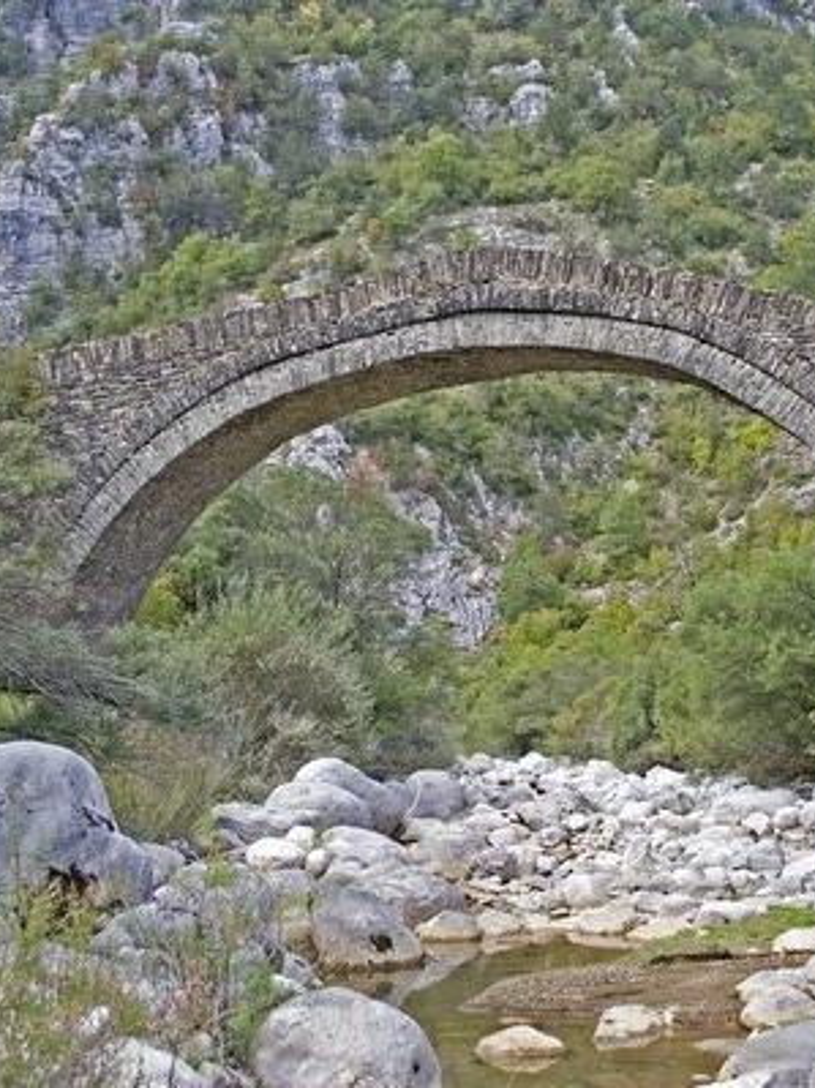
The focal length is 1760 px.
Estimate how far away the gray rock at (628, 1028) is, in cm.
652.0
